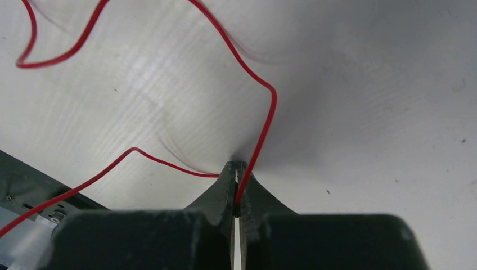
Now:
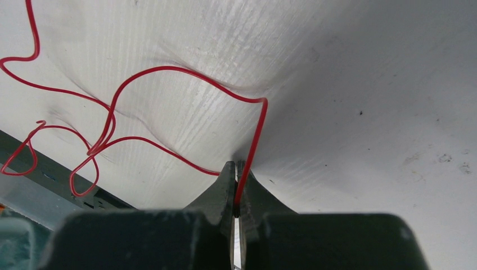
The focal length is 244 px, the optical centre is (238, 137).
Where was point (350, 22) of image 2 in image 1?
out of view
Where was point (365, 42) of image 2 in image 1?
out of view
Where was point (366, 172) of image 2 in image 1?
[431, 189]
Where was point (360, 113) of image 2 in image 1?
[465, 141]
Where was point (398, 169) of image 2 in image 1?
[462, 189]
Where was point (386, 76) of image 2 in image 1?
out of view
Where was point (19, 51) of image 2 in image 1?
out of view
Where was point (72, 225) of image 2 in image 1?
on the gripper
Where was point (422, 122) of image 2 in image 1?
out of view
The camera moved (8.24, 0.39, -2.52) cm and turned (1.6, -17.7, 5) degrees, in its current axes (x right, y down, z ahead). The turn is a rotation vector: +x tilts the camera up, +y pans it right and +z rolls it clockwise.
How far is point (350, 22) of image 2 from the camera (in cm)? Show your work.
Match in image 1: out of view, so can't triangulate
Depth by eye ≈ 7.8 cm
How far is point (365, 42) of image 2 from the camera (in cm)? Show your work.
Match in image 1: out of view, so can't triangulate
Depth by eye ≈ 8.0 cm
